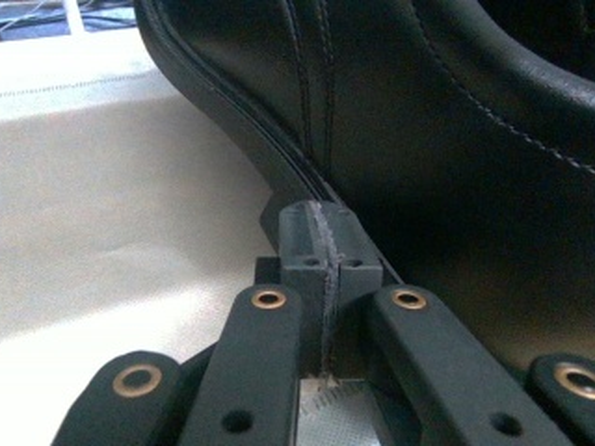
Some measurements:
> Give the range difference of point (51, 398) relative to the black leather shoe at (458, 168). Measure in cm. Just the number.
2.3
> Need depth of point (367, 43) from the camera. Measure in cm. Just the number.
10.4
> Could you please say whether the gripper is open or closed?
It looks closed.
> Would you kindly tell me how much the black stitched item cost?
I can't tell its price from the photo.
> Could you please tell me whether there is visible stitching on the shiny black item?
Yes, lines of stitching can be seen on it.
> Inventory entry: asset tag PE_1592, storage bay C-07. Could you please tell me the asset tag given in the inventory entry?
PE_1592
